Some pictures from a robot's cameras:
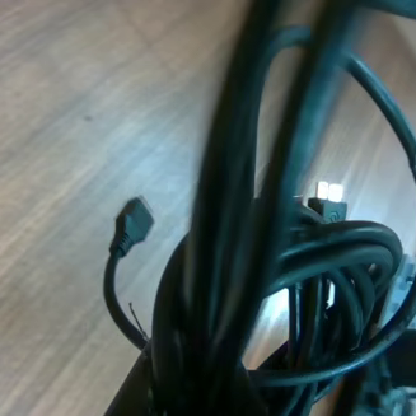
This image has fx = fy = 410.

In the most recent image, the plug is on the left.
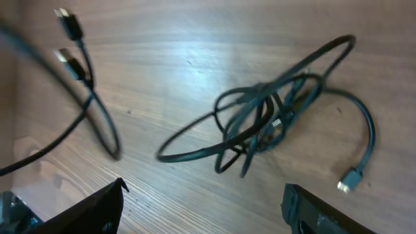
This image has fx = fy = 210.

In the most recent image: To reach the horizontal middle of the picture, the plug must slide left.
